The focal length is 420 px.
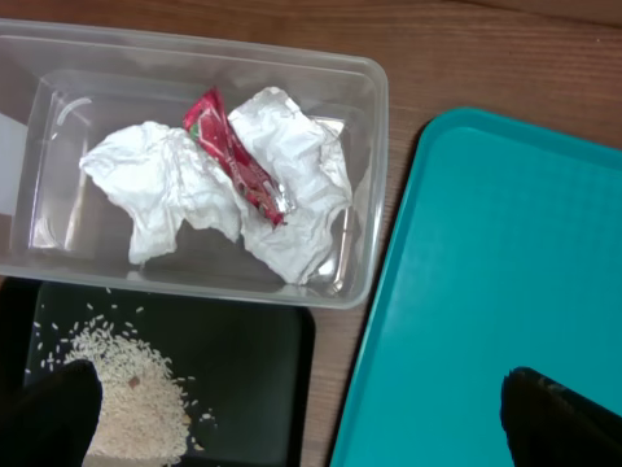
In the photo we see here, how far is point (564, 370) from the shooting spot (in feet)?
1.319

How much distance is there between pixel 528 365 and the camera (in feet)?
1.315

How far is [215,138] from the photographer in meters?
0.364

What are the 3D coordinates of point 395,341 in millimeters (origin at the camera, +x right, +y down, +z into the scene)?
(80, 102, 398)

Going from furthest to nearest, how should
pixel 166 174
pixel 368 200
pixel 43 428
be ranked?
pixel 166 174 → pixel 368 200 → pixel 43 428

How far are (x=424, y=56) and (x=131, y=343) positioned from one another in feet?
1.308

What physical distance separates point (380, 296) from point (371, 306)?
14 millimetres

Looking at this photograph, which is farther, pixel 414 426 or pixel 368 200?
pixel 414 426

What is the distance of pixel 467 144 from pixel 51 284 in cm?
42.1

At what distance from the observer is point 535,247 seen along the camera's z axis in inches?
16.19

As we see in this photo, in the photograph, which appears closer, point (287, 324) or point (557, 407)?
point (557, 407)

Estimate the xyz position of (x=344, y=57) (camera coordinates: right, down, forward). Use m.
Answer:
(0.024, -0.130, 0.312)

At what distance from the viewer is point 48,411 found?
75mm

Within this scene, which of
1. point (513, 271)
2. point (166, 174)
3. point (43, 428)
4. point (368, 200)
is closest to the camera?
point (43, 428)

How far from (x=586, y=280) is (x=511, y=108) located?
0.184m

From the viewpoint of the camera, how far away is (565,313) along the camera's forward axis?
0.407m

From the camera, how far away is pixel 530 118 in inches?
16.70

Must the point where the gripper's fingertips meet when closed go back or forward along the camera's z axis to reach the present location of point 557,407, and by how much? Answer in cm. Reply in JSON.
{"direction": "back", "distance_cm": 1.8}

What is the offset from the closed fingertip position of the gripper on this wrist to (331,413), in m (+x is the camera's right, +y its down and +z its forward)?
(0.021, 0.133, 0.296)

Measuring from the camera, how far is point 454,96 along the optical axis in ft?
1.388

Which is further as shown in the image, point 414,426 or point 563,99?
point 563,99

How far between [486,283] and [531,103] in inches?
7.40

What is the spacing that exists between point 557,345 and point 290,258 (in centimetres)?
26.9

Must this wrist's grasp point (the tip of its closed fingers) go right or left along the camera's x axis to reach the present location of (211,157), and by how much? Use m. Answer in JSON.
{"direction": "left", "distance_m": 0.084}

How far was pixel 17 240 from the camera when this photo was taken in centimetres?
37.0

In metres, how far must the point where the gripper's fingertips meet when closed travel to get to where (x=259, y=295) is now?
0.225

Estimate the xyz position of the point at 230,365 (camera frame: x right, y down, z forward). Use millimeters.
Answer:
(-75, 122, 389)
